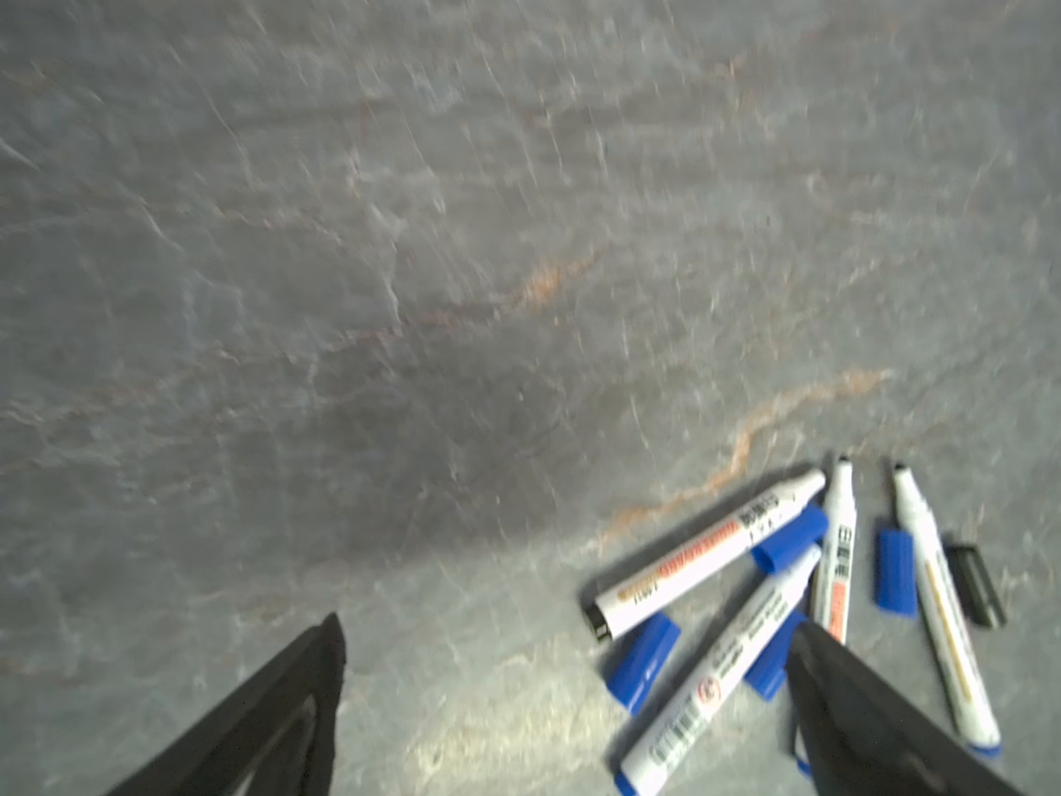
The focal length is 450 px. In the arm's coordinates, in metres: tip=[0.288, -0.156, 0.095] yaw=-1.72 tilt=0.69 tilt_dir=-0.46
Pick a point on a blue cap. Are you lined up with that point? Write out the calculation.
Blue cap: pixel (632, 680)
Spot straight below the gripper: (495, 579)
Gap right in the image ≈ 0.052 m
Gap up in the image ≈ -0.035 m
Image right, in the arm's axes = (cos(yaw), sin(yaw)) = (cos(-1.72), sin(-1.72)) = (-0.149, -0.989)
Image up, in the arm's axes = (-sin(yaw), cos(yaw)) = (0.989, -0.149)
Move = gap right × image right + gap up × image up = 0.052 × (-0.149, -0.989) + (-0.035) × (0.989, -0.149) = (-0.042, -0.046) m
Target = tip + move = (0.288, -0.156) + (-0.042, -0.046) = (0.246, -0.202) m
Length of the move = √((-0.042)² + (-0.046)²) = 0.062 m
Lined up (within 0.02 m)? 0.062 ≥ 0.02, so no
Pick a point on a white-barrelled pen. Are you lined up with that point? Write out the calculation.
White-barrelled pen: pixel (968, 694)
Spot straight below the gripper: (495, 579)
Gap right in the image ≈ 0.217 m
Gap up in the image ≈ -0.056 m
Image right, in the arm's axes = (cos(yaw), sin(yaw)) = (cos(-1.72), sin(-1.72)) = (-0.149, -0.989)
Image up, in the arm's axes = (-sin(yaw), cos(yaw)) = (0.989, -0.149)
Move = gap right × image right + gap up × image up = 0.217 × (-0.149, -0.989) + (-0.056) × (0.989, -0.149) = (-0.088, -0.206) m
Target = tip + move = (0.288, -0.156) + (-0.088, -0.206) = (0.200, -0.362) m
Length of the move = √((-0.088)² + (-0.206)²) = 0.224 m
Lined up (within 0.02 m)? 0.224 ≥ 0.02, so no
